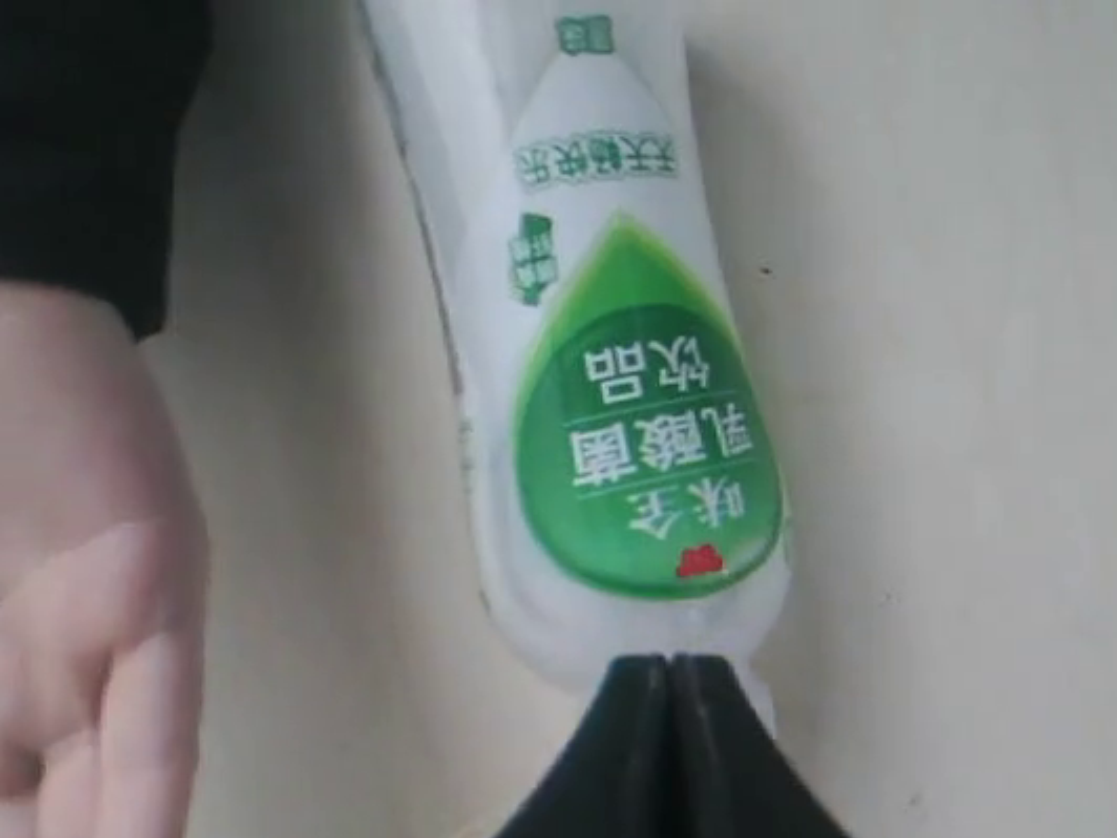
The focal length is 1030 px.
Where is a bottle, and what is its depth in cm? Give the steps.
Location: (622, 473)
Opposite edges: (456, 385), (735, 327)
Span in the image = √((735 - 456)² + (385 - 327)²) = 285 px
True span ≈ 5.4 cm
Depth = focal length × true span / span in the image = 1030 × 5.4 / 285 = 19.5 cm
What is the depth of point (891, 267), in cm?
22.6
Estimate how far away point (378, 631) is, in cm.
25.9
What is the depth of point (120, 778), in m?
0.179
